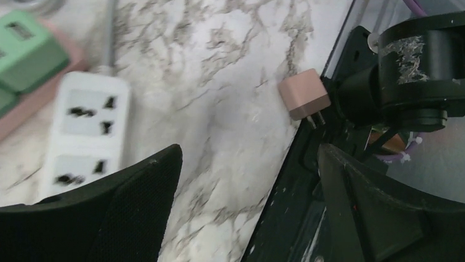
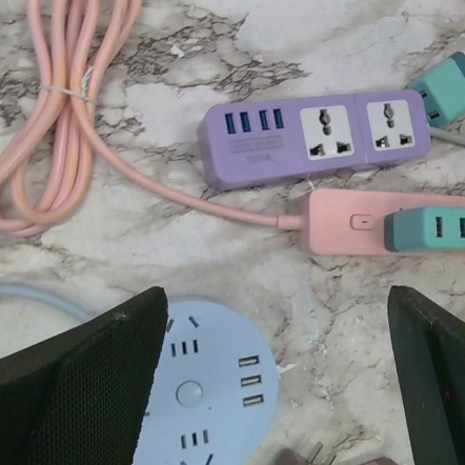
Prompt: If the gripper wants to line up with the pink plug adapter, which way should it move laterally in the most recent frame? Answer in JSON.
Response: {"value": "right"}

